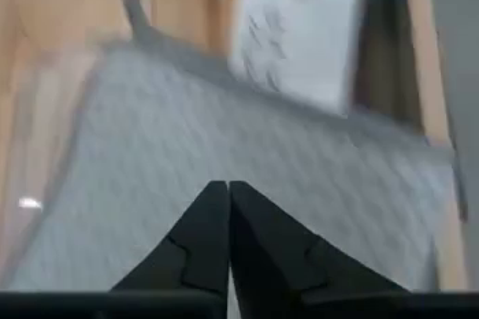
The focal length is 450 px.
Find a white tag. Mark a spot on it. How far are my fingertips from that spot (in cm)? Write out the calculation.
Where the fingertips would meet: pixel (234, 197), depth ≈ 10.9 cm
White tag: pixel (294, 34), depth ≈ 13.0 cm
Forward = object depth − fingertip depth = 13.0 − 10.9 = 2.1 cm
Right of the fingertips ≈ 2.0 cm
Down from the fingertips ≈ -4.4 cm
Distance = √(forward² + right² + down²) = √(2.1² + 2.0² + (-4.4)²) = 5.3 cm
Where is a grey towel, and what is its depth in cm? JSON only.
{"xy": [305, 188], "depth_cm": 12.8}
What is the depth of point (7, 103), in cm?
19.9
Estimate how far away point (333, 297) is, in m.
0.057
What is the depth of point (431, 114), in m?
0.184
